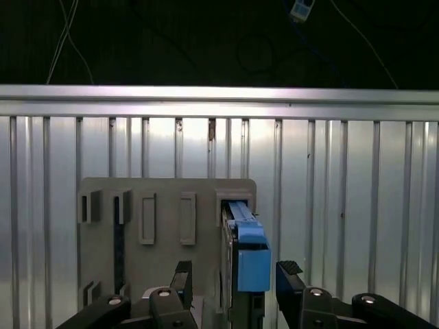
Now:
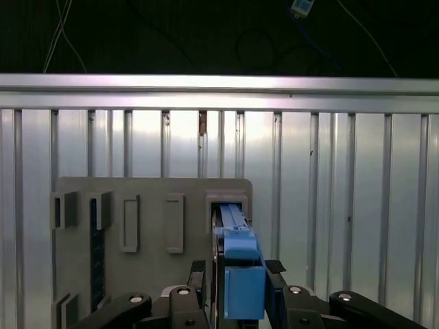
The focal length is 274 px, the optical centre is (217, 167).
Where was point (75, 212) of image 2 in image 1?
[98, 209]
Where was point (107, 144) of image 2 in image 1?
[126, 147]
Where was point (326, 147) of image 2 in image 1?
[321, 151]
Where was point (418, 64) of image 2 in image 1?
[412, 68]
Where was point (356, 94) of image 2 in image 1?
[348, 104]
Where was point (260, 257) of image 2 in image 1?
[266, 244]
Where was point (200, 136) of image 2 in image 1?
[209, 140]
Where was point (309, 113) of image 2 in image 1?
[306, 120]
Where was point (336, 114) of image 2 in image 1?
[330, 121]
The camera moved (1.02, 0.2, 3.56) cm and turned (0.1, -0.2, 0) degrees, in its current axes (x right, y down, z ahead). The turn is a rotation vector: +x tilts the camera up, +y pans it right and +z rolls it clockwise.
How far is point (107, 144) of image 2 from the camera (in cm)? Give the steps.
Match in image 1: (126, 147)
Lens distortion: small
Corrected for the turn = (126, 147) rotated by (-0.1, 0.2, 0) degrees = (127, 148)
Shift in x = 127 - 107 = 20 px
Pixels from centre = 127 - 217 = -90 px
Depth = (focal length × move right - pixels from centre × move ahead) / shift = (274 × 1.02 - (-90) × 3.56) / 20 = (279.48 - (-320.4)) / 20 = 599.88 / 20 = 30.0 cm
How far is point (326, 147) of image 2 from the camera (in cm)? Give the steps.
Match in image 1: (321, 151)
Lens distortion: small
Corrected for the turn = (321, 151) rotated by (-0.1, 0.2, 0) degrees = (322, 151)
Shift in x = 322 - 326 = -4 px, too small to triangulate
Estimated depth ≈ 29.1 cm
